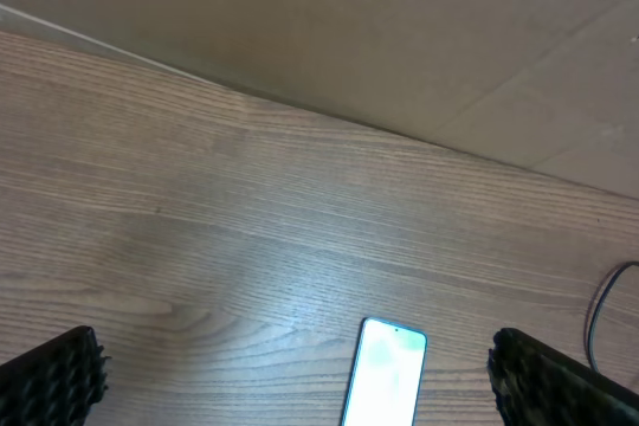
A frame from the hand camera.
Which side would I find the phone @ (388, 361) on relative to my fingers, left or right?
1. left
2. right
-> 2.
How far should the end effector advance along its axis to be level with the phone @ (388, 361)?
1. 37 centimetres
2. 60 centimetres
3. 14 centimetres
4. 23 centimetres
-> 4.
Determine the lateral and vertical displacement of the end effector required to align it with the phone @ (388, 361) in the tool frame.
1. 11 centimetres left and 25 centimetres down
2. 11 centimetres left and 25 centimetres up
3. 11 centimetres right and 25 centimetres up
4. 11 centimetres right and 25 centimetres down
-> 4.
